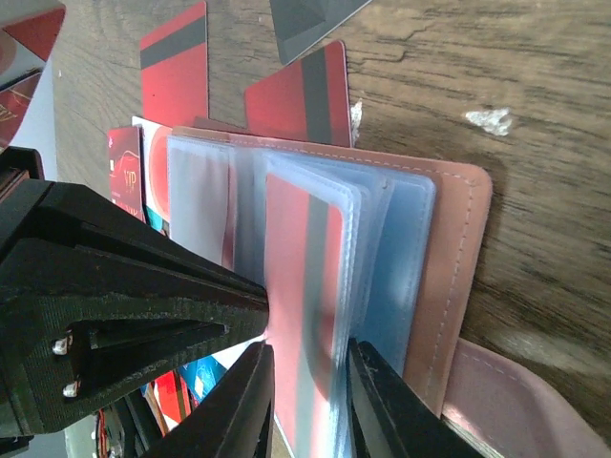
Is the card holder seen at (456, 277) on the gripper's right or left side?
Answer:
Right
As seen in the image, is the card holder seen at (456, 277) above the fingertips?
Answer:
Yes
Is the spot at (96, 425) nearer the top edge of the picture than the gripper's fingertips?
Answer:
No
